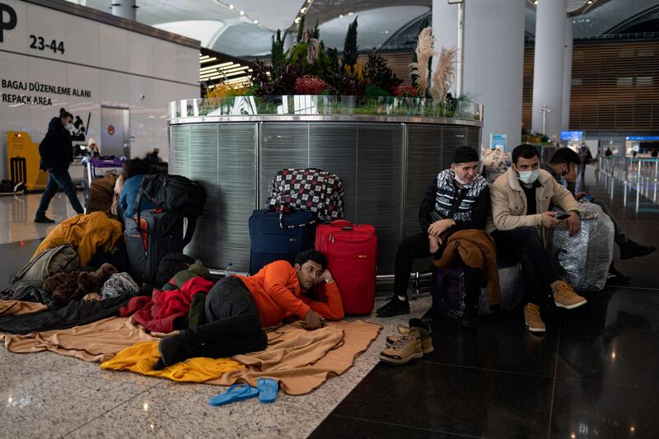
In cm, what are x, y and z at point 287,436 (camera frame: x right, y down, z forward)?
(-19, 98, 281)

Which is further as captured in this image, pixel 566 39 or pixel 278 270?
pixel 566 39

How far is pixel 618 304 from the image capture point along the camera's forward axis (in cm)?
534

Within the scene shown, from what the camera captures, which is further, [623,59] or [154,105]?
[623,59]

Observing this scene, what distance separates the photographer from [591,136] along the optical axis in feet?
140

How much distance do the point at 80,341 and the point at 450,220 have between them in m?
2.83

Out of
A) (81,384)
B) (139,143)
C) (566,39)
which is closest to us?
(81,384)

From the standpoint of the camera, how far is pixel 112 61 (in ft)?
59.2

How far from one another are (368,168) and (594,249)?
217 centimetres

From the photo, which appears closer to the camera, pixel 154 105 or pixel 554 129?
pixel 154 105

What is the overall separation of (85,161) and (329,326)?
744cm

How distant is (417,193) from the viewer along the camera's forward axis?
5828mm

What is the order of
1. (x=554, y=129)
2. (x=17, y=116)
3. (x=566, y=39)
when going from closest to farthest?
(x=17, y=116) → (x=554, y=129) → (x=566, y=39)

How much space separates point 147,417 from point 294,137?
3227 millimetres

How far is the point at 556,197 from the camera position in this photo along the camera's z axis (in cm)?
530

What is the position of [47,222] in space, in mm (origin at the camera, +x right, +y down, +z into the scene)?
(-4689, 55, 10289)

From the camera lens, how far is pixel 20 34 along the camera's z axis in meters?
15.1

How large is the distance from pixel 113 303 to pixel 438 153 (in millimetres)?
3241

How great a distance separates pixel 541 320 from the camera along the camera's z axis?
15.0 feet

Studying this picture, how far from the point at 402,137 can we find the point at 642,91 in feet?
136

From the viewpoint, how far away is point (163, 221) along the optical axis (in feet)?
18.7

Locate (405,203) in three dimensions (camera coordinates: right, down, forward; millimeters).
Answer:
(710, -153, 5766)

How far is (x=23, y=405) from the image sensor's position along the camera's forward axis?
3133mm
